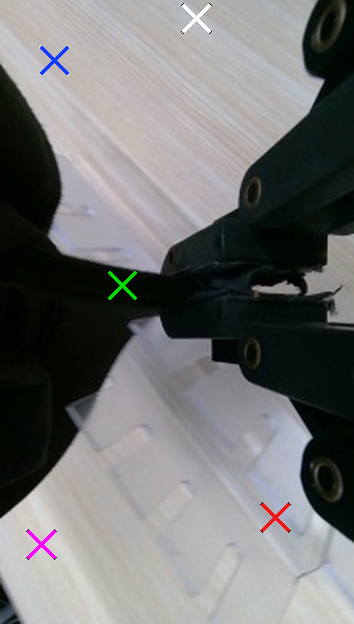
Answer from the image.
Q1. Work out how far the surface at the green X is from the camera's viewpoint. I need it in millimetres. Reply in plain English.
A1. Approximately 87 mm.

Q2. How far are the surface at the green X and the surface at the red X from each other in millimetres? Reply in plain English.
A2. I get 191 mm.

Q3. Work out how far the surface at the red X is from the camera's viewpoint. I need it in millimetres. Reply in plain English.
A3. Close to 215 mm.

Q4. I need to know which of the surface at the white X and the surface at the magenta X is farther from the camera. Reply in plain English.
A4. The surface at the magenta X, I'd say.

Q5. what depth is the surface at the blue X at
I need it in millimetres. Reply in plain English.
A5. Somewhere near 285 mm.

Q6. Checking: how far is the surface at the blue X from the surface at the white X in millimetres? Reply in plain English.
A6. It comes to 122 mm.

